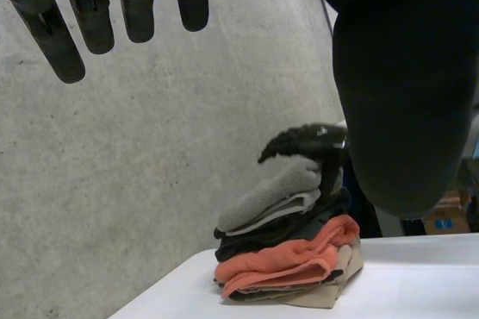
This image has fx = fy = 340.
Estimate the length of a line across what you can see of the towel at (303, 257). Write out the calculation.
Physical span ≈ 24.8 cm
Opposite edges: (223, 289), (355, 238)
Span in the image = √((355 − 223)² + (289 − 238)²) = 142 px
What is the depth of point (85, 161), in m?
0.76
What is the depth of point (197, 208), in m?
1.01
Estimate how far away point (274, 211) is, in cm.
56.0
